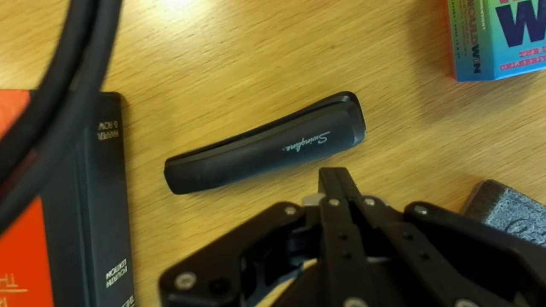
What's the range from the camera to the wooden counter @ (213, 85)? Measure in centimeters.
26.2 cm, roughly.

Okay, the black Swingline stapler @ (264, 149) versus pixel (129, 68): which one's closer to the camera?
It looks like the black Swingline stapler @ (264, 149) is nearer.

Which is nearest the camera out of pixel (126, 249) and pixel (240, 293)?
Pixel (240, 293).

Need depth of pixel (483, 110) from the camera. Measure in centimeters.
Maybe 27.6 cm.

Estimate the depth separation of pixel (262, 136) relative to pixel (212, 270). Measure in centimeters.
I'd say 14.5 cm.

